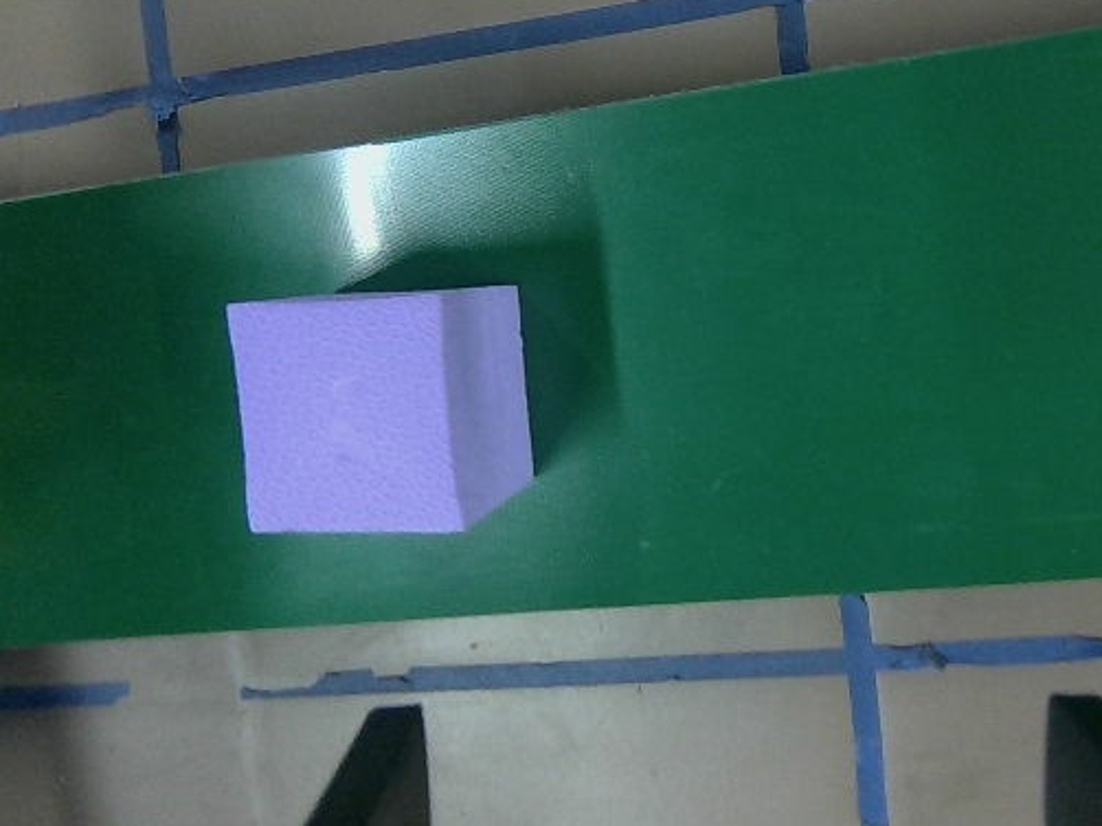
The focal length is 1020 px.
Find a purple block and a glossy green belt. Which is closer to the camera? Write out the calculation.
Purple block: at (383, 405), depth ≈ 25.2 cm
Glossy green belt: at (988, 313), depth ≈ 28.4 cm
Depths: 25.2 < 28.4
Closer: purple block
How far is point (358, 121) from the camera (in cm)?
38.2
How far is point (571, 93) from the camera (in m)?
0.368
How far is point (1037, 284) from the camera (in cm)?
28.1
